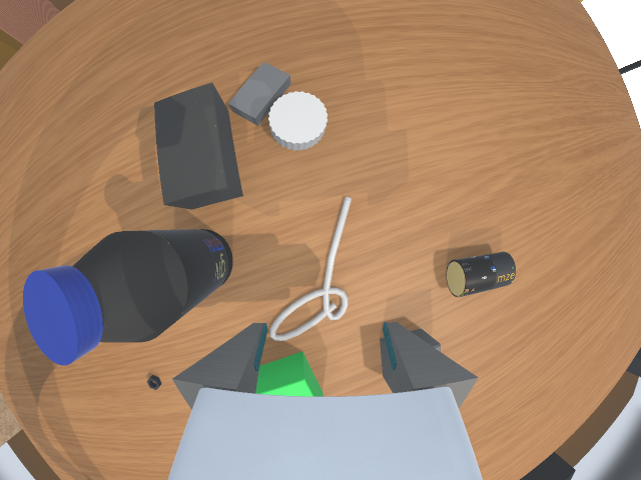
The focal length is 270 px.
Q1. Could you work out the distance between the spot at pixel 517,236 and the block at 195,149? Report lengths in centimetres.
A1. ~30.4 centimetres

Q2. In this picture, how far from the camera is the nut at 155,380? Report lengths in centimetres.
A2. ~19.8 centimetres

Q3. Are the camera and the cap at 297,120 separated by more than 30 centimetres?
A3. No

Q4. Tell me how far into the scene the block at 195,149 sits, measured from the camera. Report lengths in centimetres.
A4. ~15.1 centimetres

